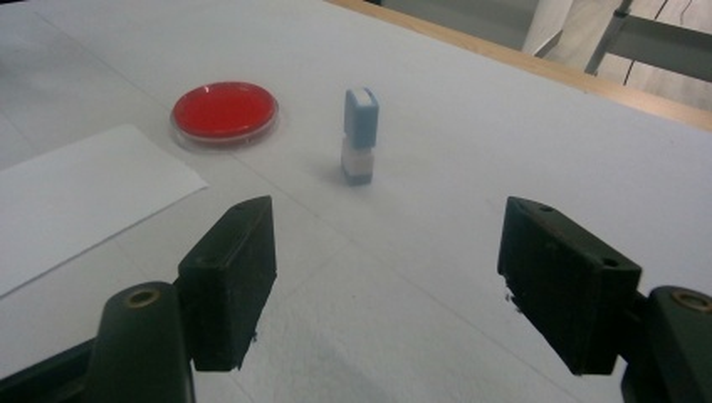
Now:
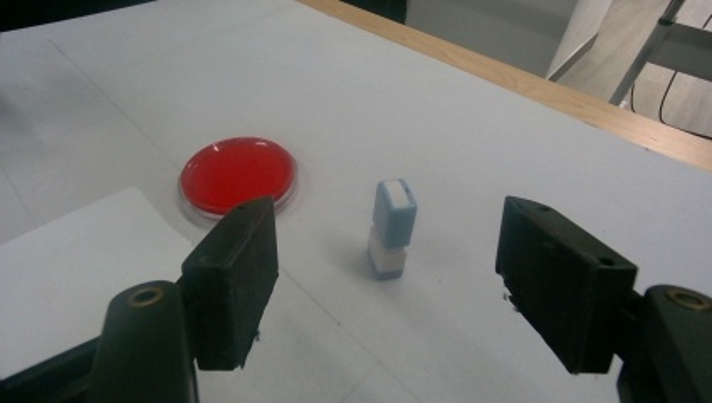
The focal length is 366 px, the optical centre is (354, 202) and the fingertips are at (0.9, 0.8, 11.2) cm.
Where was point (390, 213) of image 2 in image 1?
[355, 111]
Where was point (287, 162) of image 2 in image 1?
[270, 101]
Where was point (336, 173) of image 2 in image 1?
[313, 111]
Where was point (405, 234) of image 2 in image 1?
[371, 134]
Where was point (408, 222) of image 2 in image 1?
[372, 121]
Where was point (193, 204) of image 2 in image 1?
[184, 131]
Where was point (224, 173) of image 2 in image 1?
[212, 108]
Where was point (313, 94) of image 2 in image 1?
[292, 53]
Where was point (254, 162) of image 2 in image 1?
[240, 100]
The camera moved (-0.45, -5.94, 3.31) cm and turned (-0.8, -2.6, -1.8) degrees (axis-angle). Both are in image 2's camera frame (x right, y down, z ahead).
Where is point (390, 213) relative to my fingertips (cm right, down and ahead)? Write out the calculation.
In image 1: (355, 111)
Lens distortion: small
With the camera's turn undone = (355, 111) rotated by (0.8, 2.6, 1.8) degrees = (375, 106)
Disparity in y = 106 - 213 = -107 px
Pixels from centre = 106 - 202 = -96 px
Depth = (focal length * move down - pixels from centre * move ahead) / disparity = (366 * (-5.94) - (-96) * 3.31) / (-107) = (-2174.04 - (-317.76)) / (-107) = -1856.28 / (-107) = 17.3 cm
Right of the camera = (x - centre x) * depth / focal length = (390 - 354) * 17.3 / 366 = 1.7 cm
Down from the camera = (y - centre y) * depth / focal length = (213 - 202) * 17.3 / 366 = 0.5 cm
From the fingertips = (right, down, depth) - fingertips = (1.7, 0.5, 17.3) - (0.9, 0.8, 11.2) = (0.8, -0.3, 6.1) cm
Would closing now pinch that exact spot? no
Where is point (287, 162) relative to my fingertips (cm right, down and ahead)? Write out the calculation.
In image 1: (270, 101)
Lens distortion: small
With the camera's turn undone = (270, 101) rotated by (0.8, 2.6, 1.8) degrees = (290, 94)
Disparity in y = 94 - 162 = -68 px
Pixels from centre = 94 - 202 = -108 px
Depth = (focal length * move down - pixels from centre * move ahead) / disparity = (366 * (-5.94) - (-108) * 3.31) / (-68) = (-2174.04 - (-357.48)) / (-68) = -1816.56 / (-68) = 26.7 cm
Right of the camera = (x - centre x) * depth / focal length = (287 - 354) * 26.7 / 366 = -4.9 cm
Down from the camera = (y - centre y) * depth / focal length = (162 - 202) * 26.7 / 366 = -2.9 cm
From the fingertips = (right, down, depth) - fingertips = (-4.9, -2.9, 26.7) - (0.9, 0.8, 11.2) = (-5.8, -3.7, 15.5) cm
Would closing now pinch that exact spot? no
